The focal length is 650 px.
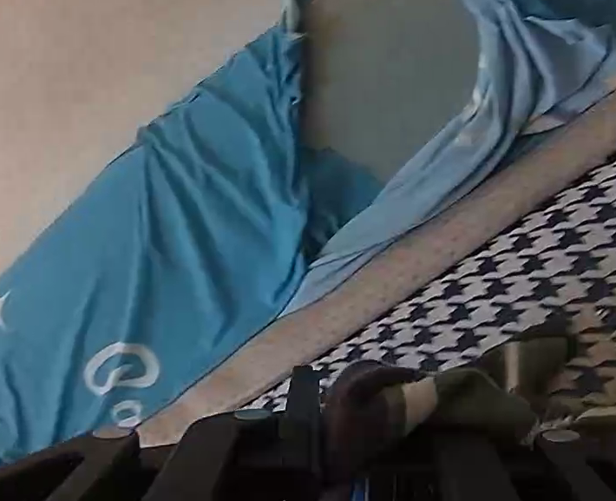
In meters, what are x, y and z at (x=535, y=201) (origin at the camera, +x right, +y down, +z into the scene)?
(0.134, -0.028, 0.365)

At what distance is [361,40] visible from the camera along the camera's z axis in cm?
38.8

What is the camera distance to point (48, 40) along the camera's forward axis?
1.542 ft

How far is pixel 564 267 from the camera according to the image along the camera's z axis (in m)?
0.318

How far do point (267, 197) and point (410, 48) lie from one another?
0.441 ft

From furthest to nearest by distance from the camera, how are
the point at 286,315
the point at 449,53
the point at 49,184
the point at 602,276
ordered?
1. the point at 49,184
2. the point at 286,315
3. the point at 449,53
4. the point at 602,276

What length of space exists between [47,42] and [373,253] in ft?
1.013

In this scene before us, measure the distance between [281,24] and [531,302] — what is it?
231 millimetres

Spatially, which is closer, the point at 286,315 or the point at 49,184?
the point at 286,315

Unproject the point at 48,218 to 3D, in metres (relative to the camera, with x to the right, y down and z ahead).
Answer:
(-0.234, -0.028, 0.549)

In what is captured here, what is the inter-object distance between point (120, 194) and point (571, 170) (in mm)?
310

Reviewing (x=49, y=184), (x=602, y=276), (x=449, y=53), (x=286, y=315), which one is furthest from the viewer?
(x=49, y=184)

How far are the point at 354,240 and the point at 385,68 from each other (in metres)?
0.111

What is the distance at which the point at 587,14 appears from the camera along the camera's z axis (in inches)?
13.79

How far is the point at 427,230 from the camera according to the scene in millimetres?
393

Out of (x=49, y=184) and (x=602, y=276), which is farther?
(x=49, y=184)

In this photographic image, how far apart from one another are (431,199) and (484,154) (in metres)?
0.043

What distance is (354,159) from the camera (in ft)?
1.356

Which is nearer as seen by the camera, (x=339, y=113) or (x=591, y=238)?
(x=591, y=238)

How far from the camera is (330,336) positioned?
41.8 cm

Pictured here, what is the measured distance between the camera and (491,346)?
0.321 meters

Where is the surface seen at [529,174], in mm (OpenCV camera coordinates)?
(132, -44, 367)

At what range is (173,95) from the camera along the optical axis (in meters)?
0.493
